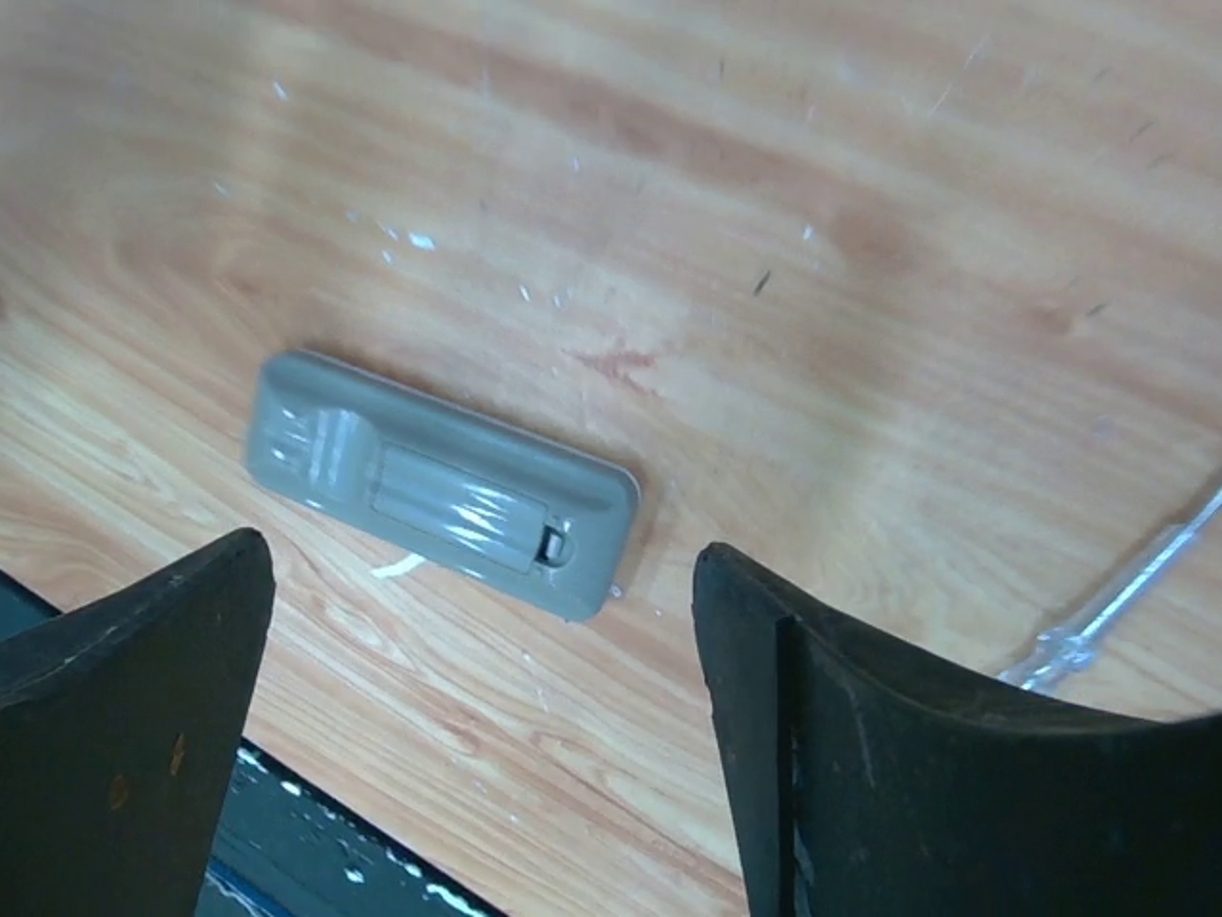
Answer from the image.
Query: Estimate the physical length of the grey battery cover at <482, 495> from the picture.
Result: Best guess, 12.7 cm.
Query: So how far away from us is the grey battery cover at <482, 495> in this picture?
Result: Approximately 24.5 cm.
Query: Quick one: is the grey battery cover at <482, 495> under 10 cm wide? True or false?
Result: true
